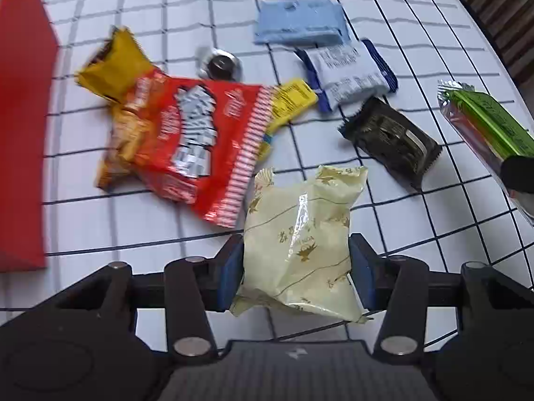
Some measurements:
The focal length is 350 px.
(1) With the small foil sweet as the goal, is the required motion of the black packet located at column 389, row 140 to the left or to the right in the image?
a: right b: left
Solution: b
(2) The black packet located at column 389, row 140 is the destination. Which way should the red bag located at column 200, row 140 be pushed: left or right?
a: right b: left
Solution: a
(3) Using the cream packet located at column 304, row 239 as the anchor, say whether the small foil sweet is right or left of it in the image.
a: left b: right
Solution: a
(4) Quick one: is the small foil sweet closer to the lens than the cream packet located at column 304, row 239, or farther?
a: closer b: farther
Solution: b
